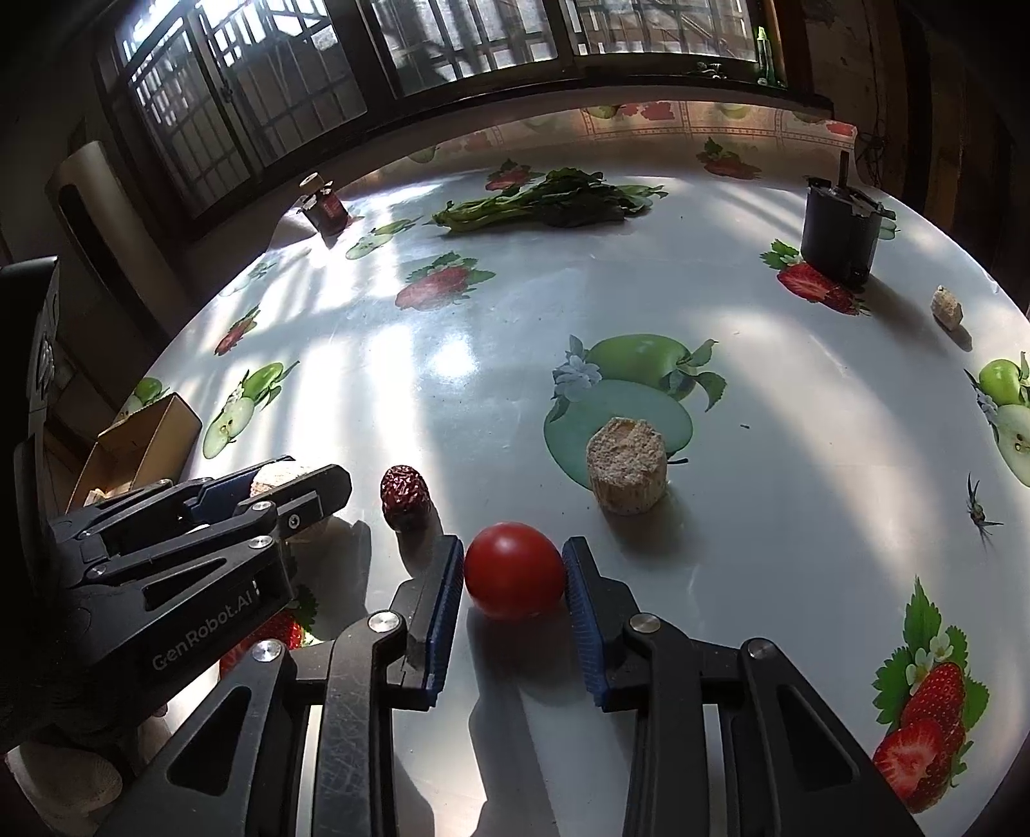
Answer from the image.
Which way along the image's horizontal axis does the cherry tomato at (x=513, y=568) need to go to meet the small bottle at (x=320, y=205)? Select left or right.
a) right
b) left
b
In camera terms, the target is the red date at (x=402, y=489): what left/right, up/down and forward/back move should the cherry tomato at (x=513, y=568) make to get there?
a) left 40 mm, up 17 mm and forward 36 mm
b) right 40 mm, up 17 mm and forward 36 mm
a
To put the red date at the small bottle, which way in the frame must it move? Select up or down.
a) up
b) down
a
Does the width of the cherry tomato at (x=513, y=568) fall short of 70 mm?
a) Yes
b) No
a
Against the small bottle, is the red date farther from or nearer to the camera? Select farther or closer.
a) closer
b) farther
a
